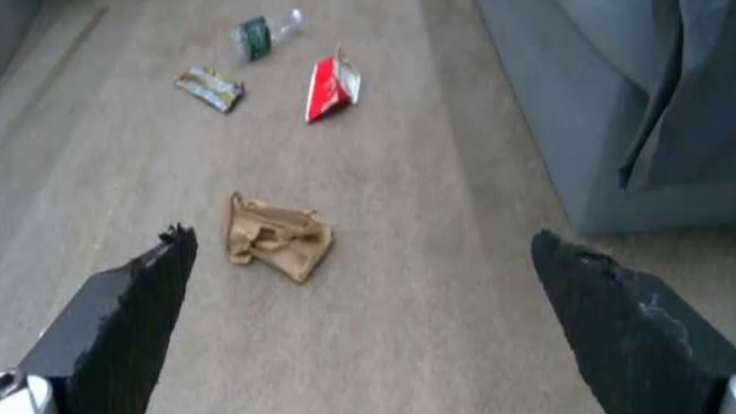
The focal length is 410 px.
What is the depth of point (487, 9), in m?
0.852
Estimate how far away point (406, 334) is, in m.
0.500
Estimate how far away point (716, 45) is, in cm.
32.6
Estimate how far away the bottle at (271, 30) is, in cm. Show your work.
Real size ≈ 17.3 cm
Opposite edges: (236, 48), (302, 15)
Size in pixels = sqrt((302 - 236)^2 + (48 - 15)^2) = 74 px
Distance from the camera = focal length * real size / size in pixels = 410 * 17.3 / 74 = 95.9 cm
